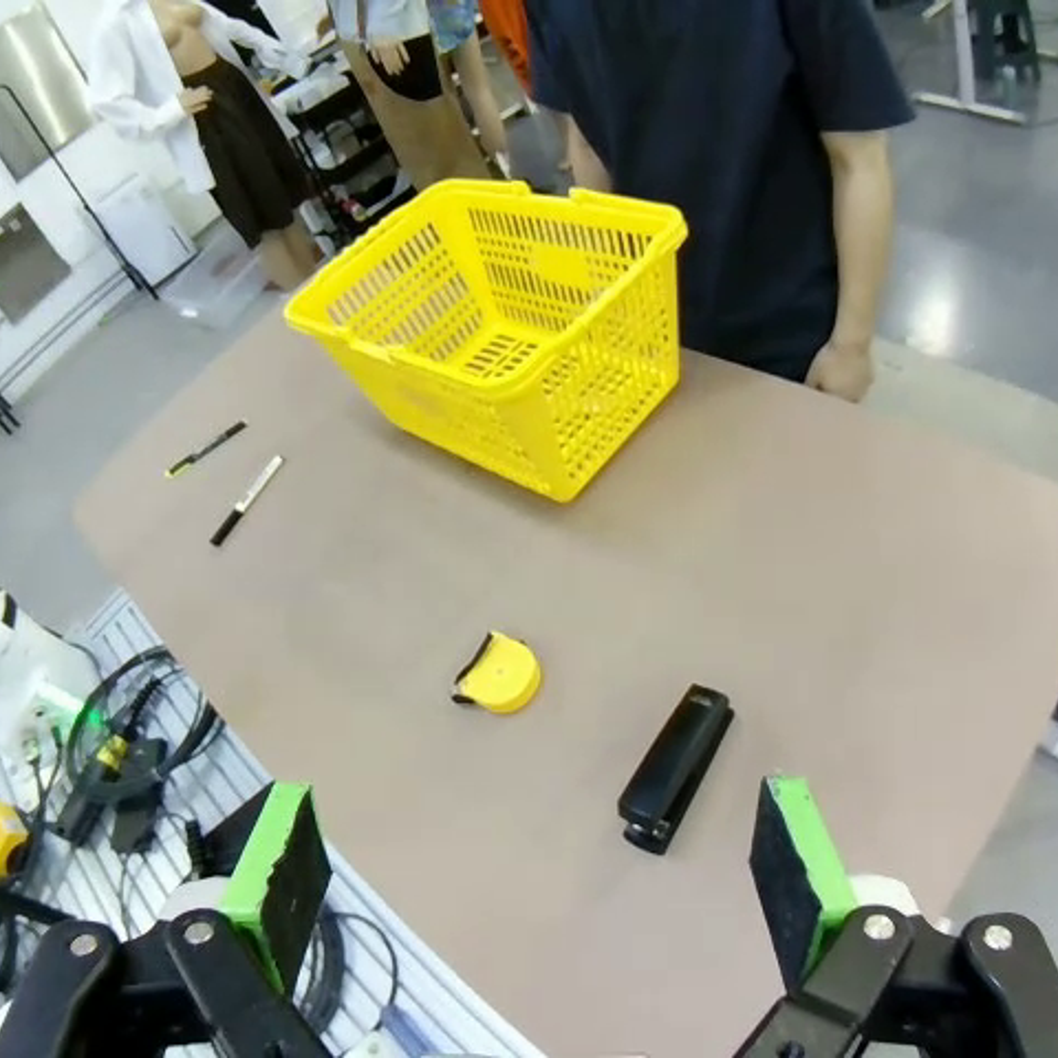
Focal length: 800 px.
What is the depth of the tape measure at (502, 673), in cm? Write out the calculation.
True size ~ 6.2 cm
Edge pixels: (485, 708), (519, 639)
Size in pixels = sqrt((519 - 485)**2 + (708 - 639)**2) = 77 px
Distance = focal length * true size / size in pixels = 800 * 6.2 / 77 = 64.4 cm
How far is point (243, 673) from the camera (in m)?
0.749
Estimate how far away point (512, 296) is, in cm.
89.0
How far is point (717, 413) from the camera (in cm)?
74.7
